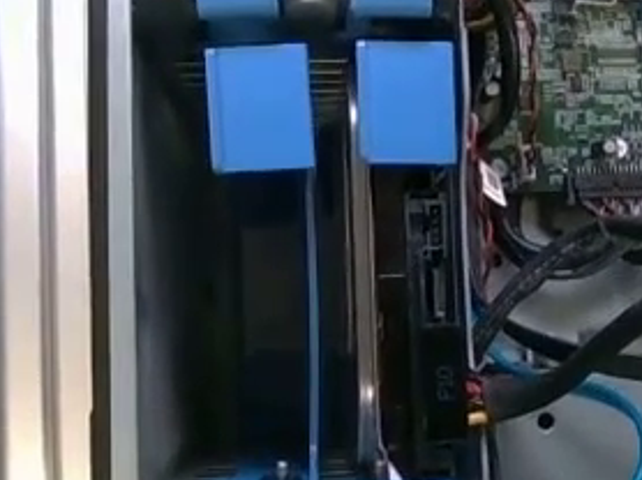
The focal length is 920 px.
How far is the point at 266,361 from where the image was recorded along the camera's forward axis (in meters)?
0.325

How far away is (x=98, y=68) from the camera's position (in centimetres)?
17.8

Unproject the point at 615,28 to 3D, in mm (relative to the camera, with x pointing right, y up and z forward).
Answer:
(109, 79, 333)

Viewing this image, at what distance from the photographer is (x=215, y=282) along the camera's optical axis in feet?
1.033

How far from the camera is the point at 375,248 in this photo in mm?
192

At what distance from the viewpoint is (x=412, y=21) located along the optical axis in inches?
7.65

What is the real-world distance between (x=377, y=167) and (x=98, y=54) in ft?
0.194

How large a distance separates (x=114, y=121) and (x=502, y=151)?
0.602 ft

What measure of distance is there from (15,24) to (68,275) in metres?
0.098

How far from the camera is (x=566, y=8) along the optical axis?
333mm

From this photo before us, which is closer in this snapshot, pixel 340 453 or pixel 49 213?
pixel 340 453

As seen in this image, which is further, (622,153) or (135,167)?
(622,153)

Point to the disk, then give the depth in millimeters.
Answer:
[423, 275], 191 millimeters

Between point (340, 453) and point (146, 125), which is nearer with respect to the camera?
point (146, 125)

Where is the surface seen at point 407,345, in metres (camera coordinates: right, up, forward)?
(0.018, -0.022, 0.189)

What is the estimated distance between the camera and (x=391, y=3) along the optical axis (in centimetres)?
18.8

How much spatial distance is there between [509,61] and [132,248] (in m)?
0.135

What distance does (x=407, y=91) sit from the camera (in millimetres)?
190
